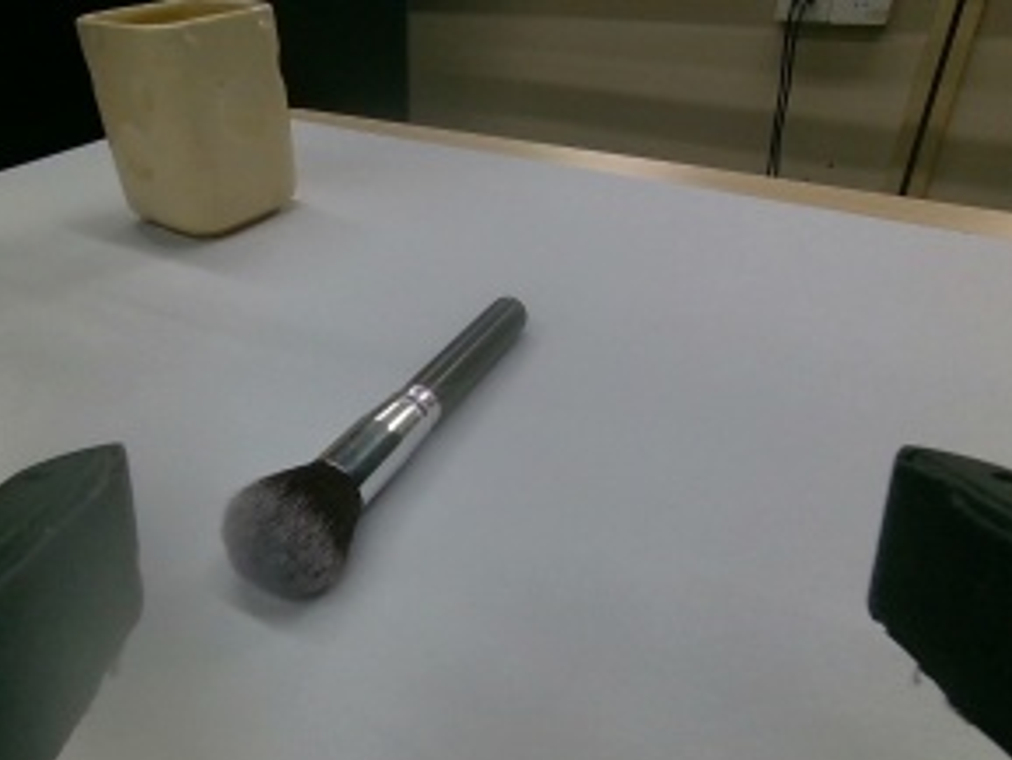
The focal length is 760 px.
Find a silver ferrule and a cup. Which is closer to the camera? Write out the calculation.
Silver ferrule: pixel (379, 443), depth ≈ 23.6 cm
Cup: pixel (180, 54), depth ≈ 36.4 cm
Comparison: 23.6 < 36.4
Closer to the camera: silver ferrule
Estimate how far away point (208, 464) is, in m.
0.26
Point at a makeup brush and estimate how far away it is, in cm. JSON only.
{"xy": [292, 516], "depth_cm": 19.9}
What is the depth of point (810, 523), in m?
0.22
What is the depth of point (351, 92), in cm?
128.7
